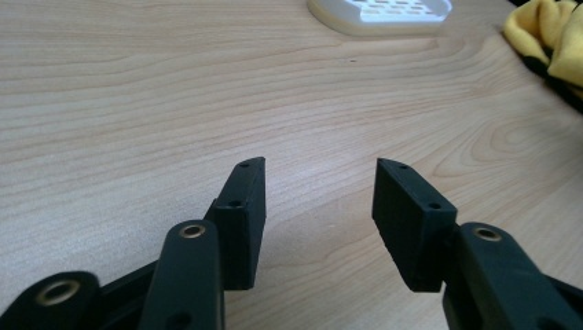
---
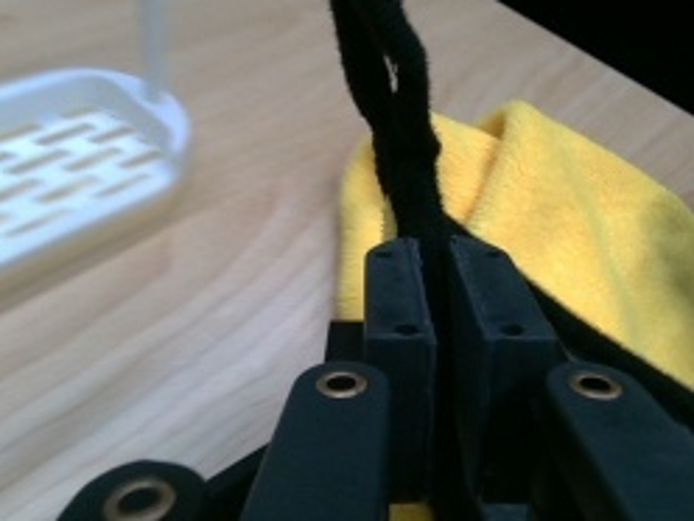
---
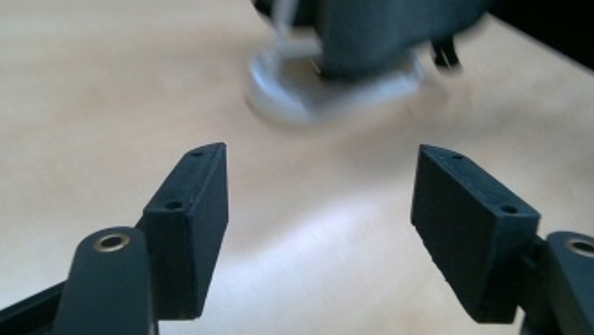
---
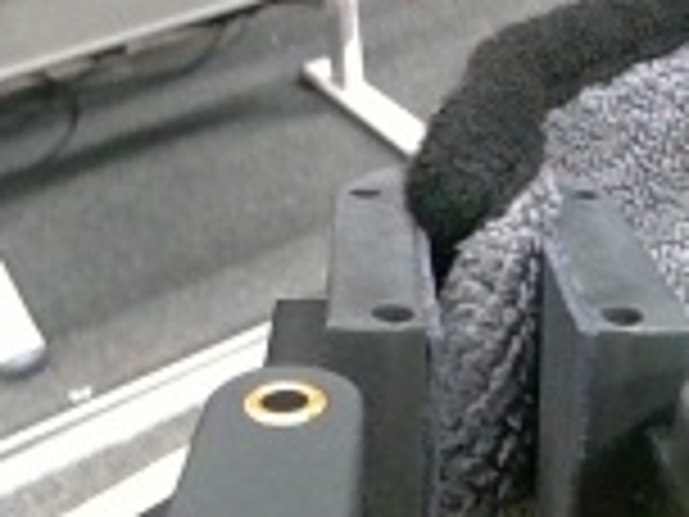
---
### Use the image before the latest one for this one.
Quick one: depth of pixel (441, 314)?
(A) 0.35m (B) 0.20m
(B)

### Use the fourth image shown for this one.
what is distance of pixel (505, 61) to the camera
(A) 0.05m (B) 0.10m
(B)

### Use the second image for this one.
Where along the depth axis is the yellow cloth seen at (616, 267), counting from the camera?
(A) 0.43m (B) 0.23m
(B)

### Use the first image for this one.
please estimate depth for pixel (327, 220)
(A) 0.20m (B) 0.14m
(B)

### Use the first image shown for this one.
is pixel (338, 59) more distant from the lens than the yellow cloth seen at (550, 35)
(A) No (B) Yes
(A)

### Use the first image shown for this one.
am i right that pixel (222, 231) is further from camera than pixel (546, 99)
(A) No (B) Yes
(A)

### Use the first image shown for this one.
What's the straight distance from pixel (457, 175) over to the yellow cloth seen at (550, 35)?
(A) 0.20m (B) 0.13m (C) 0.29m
(C)

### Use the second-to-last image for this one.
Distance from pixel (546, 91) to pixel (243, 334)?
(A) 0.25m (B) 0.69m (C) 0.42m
(C)

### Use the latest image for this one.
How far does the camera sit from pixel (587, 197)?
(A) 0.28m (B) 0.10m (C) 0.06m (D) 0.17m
(B)

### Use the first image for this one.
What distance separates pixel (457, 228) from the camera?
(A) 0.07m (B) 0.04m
(A)

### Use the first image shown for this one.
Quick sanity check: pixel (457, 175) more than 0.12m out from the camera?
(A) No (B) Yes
(B)

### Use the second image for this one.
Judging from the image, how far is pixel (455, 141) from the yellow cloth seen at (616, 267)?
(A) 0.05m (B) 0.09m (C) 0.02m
(B)

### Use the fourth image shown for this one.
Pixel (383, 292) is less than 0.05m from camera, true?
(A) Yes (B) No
(B)

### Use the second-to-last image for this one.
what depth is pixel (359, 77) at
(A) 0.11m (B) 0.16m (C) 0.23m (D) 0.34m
(C)

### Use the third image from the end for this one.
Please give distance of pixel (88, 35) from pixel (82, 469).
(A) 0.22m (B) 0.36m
(A)

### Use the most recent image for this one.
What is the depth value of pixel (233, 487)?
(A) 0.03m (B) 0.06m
(B)

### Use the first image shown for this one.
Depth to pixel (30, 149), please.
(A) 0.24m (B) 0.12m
(B)

